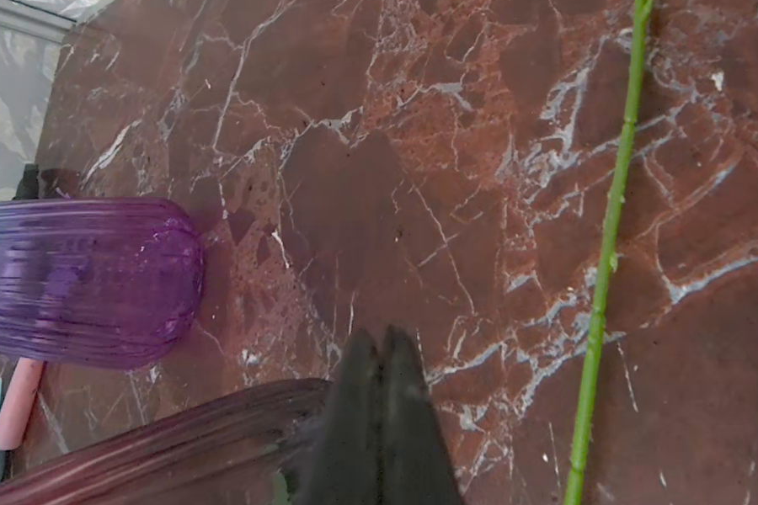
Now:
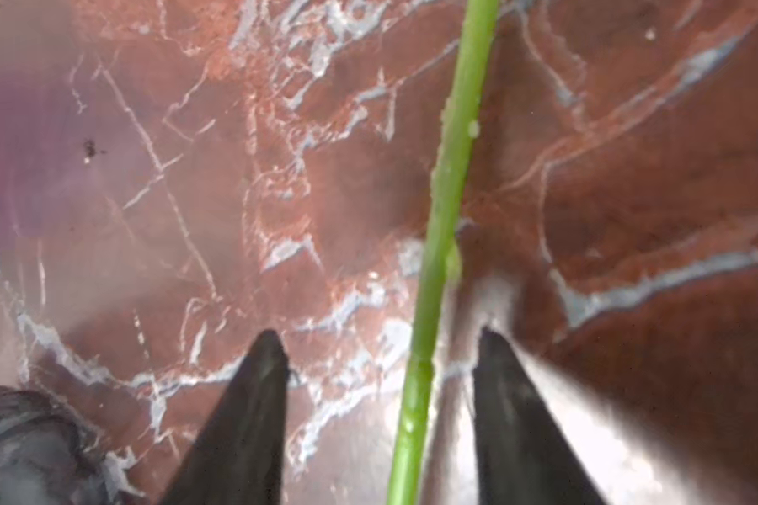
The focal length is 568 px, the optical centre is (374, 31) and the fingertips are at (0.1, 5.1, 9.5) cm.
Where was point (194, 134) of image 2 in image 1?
[469, 220]
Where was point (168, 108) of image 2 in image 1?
[454, 207]
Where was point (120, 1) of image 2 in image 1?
[431, 152]
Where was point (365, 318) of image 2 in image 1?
[565, 314]
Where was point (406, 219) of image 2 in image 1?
[588, 256]
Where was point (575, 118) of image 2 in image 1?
[669, 201]
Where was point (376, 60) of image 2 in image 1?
[573, 178]
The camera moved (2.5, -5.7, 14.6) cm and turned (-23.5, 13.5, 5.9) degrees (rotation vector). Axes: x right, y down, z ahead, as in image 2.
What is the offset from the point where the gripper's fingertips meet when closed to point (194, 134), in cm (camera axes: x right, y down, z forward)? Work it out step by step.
Same point in image 1: (469, 220)
Lens distortion: small, but non-square pixels can throw off triangulation
Depth ≈ 14.0 cm
Right of the camera = (x − centre x) × depth ÷ focal length = (194 − 374) × 14.0 ÷ 568 = -4.4 cm
Down from the camera = (y − centre y) × depth ÷ focal length = (134 − 31) × 14.0 ÷ 568 = 2.5 cm
From the fingertips = (right, down, depth) − fingertips = (-4.4, 2.5, 14.0) − (0.1, 5.1, 9.5) = (-4.5, -2.6, 4.5) cm
Is that point where the fingertips would close? no
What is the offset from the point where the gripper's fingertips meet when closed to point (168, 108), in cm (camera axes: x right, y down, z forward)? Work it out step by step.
Same point in image 1: (454, 207)
Lens distortion: small
Corrected for the turn = (454, 207) rotated by (23.5, -13.5, -5.9) degrees = (322, -34)
Shift in x = 322 − 168 = 154 px
Pixels from centre = 322 − 374 = -52 px
Depth = (focal length × move right − pixels from centre × move ahead) ÷ shift = (568 × 2.5 − (-52) × 14.6) ÷ 154 = (1420 − (-759.2)) ÷ 154 = 2179.2 ÷ 154 = 14.2 cm
Right of the camera = (x − centre x) × depth ÷ focal length = (168 − 374) × 14.2 ÷ 568 = -5.1 cm
Down from the camera = (y − centre y) × depth ÷ focal length = (108 − 31) × 14.2 ÷ 568 = 1.9 cm
From the fingertips = (right, down, depth) − fingertips = (-5.1, 1.9, 14.2) − (0.1, 5.1, 9.5) = (-5.2, -3.2, 4.7) cm
Is that point where the fingertips would close? no
